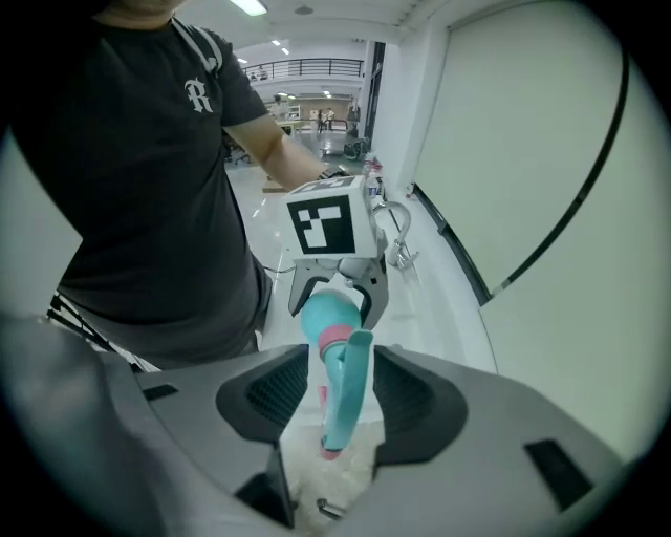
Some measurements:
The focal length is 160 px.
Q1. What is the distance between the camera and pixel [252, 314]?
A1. 34.9 cm

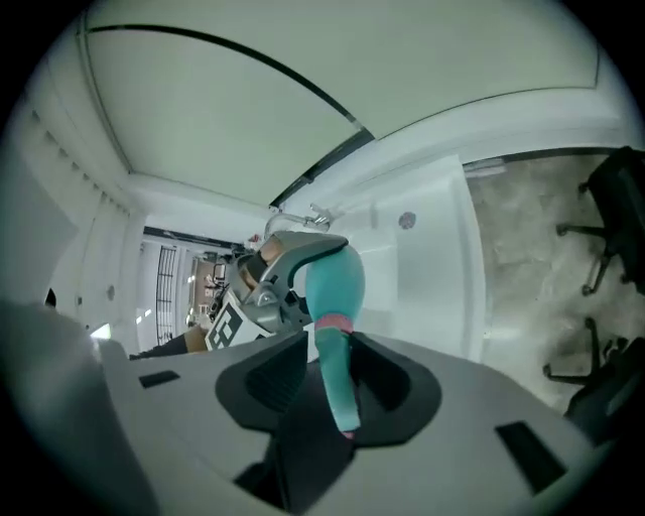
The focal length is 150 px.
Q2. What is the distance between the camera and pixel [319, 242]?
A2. 17.0 cm

